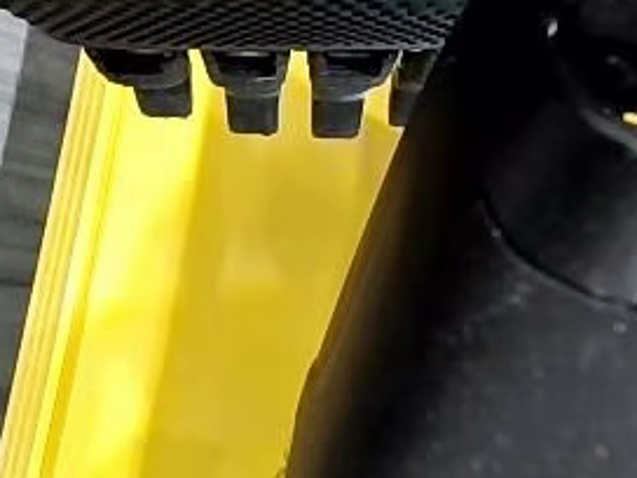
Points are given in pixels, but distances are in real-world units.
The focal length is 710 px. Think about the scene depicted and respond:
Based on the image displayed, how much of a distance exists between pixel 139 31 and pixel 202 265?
0.506 meters

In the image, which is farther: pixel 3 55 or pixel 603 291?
pixel 3 55

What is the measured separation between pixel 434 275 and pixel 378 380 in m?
0.017

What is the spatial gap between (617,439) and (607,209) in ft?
0.094

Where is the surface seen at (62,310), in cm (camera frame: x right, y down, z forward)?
(-18.3, 5.0, 50.8)

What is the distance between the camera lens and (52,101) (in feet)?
2.196

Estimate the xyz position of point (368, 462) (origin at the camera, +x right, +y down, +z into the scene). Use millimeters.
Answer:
(6, 27, 89)

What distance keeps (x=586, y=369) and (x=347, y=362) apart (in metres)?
0.029

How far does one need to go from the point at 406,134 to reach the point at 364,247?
16 millimetres

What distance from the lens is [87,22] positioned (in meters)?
0.087

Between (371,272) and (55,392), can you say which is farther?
(55,392)

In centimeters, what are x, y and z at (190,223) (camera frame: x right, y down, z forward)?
(-10.5, -1.3, 57.7)

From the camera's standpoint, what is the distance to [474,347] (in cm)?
7.7

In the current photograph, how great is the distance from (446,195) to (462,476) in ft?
0.110

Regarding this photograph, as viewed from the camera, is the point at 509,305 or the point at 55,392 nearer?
the point at 509,305

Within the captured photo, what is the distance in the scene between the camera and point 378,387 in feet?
0.282

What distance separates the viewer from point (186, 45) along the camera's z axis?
102mm

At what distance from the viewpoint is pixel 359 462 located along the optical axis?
90 mm

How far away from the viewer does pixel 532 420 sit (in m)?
0.080

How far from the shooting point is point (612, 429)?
0.260 ft

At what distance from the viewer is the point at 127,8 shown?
3.21 inches
